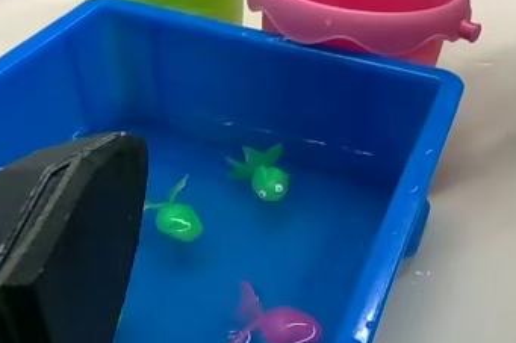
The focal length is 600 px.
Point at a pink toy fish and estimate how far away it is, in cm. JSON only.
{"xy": [286, 328], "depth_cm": 23.1}
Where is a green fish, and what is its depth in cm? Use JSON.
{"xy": [179, 219], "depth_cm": 27.3}
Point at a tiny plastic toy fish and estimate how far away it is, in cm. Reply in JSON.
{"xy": [270, 182], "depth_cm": 29.5}
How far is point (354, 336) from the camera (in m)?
0.171
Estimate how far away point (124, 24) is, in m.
0.305
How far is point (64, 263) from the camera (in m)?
0.063
